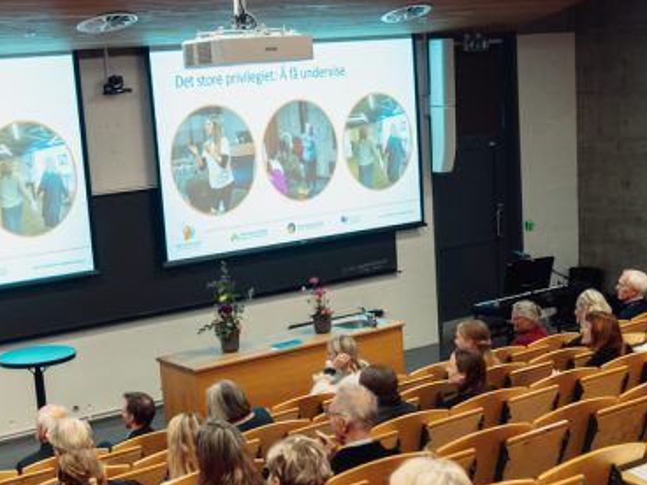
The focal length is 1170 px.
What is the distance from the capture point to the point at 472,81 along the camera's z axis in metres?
14.2

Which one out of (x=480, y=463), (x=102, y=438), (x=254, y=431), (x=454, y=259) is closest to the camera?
(x=480, y=463)

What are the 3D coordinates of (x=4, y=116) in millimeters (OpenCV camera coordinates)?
(-2862, -1118, 10610)

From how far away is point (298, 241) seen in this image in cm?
1245

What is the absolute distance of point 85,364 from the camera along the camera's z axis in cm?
1115

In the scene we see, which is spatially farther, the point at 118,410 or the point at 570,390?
the point at 118,410

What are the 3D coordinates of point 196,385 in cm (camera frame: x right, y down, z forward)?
(-106, 119, 966)

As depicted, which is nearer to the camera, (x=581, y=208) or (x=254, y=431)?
(x=254, y=431)

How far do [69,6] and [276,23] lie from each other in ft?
7.16

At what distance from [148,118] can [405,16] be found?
107 inches

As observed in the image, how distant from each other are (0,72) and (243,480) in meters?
6.61

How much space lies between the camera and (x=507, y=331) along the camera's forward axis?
12593 millimetres

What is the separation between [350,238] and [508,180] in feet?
8.90

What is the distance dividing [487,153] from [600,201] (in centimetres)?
163

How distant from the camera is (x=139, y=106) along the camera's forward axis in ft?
37.4

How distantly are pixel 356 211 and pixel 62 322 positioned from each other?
356 cm

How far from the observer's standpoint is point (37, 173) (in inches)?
425

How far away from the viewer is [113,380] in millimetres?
11326

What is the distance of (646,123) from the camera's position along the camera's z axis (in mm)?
14106

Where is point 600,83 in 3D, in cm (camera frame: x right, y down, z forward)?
(341, -194, 1460)

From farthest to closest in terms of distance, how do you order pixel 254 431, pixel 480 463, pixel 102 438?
pixel 102 438, pixel 254 431, pixel 480 463

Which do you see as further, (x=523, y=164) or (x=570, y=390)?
(x=523, y=164)

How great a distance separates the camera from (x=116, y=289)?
11358mm
